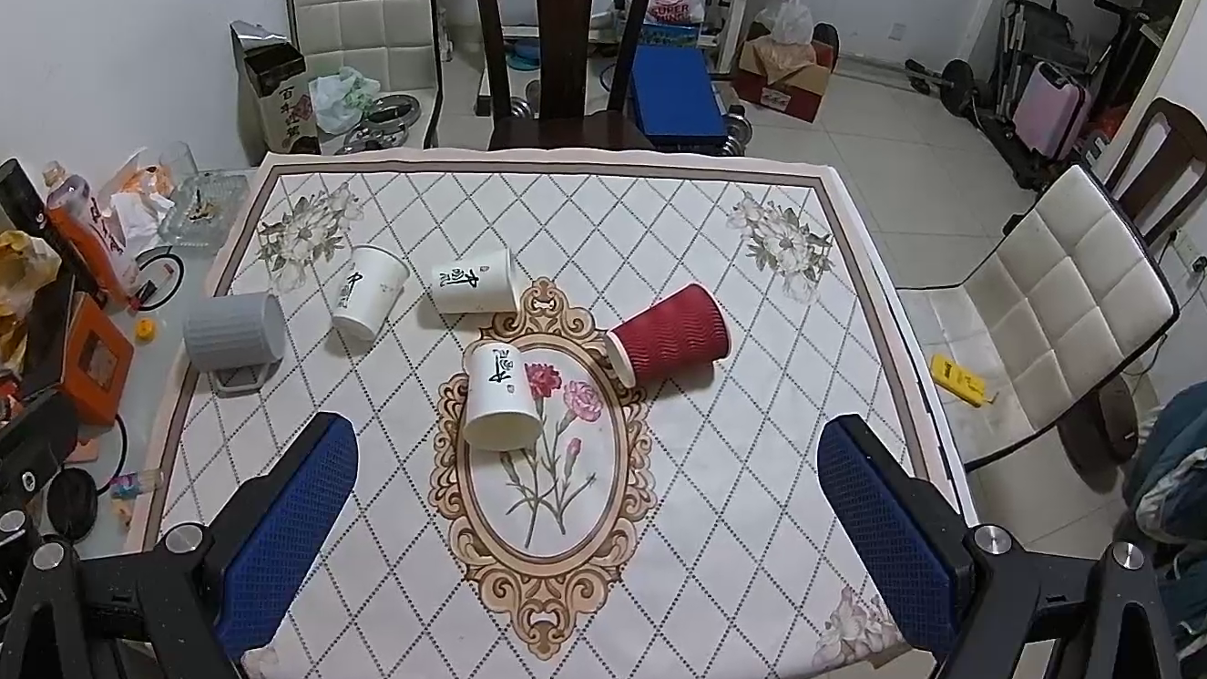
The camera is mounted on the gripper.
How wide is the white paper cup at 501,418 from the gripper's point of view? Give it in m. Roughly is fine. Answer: Around 0.06 m.
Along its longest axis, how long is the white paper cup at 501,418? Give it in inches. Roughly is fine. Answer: Around 4 in.
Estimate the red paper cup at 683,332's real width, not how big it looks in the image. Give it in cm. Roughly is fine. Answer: Around 7 cm.
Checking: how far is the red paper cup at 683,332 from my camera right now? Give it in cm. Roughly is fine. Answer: Around 55 cm.
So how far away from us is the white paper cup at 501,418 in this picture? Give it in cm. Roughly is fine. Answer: Around 49 cm.
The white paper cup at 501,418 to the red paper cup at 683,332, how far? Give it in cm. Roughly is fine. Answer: Around 20 cm.
